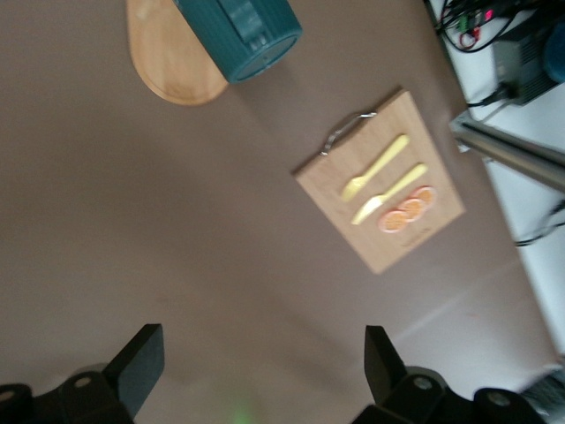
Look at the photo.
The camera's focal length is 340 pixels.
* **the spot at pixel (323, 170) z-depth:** 0.610 meters
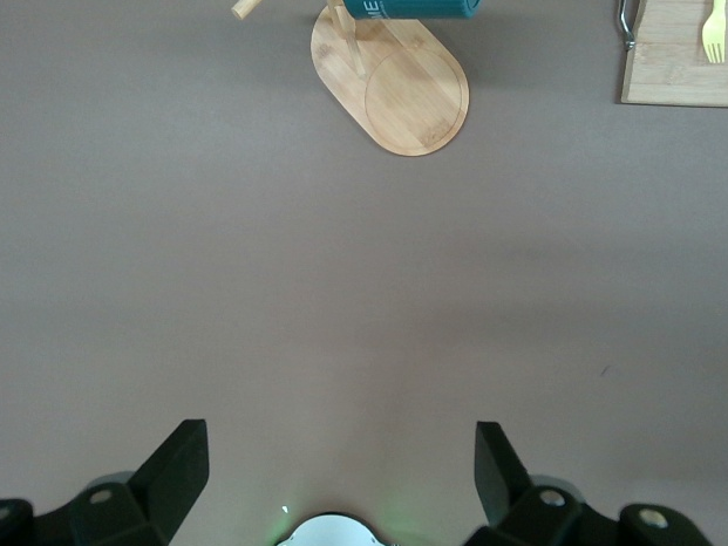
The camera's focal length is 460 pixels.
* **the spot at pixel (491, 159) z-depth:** 0.587 meters
